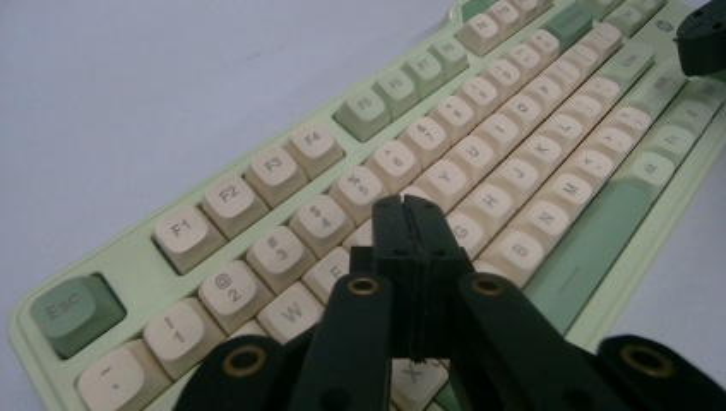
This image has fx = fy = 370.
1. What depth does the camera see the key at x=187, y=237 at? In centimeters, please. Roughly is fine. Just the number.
12
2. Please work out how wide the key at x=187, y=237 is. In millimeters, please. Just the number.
16
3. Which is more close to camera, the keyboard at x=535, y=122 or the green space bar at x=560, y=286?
green space bar
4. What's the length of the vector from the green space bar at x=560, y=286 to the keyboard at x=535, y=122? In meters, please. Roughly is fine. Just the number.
0.08
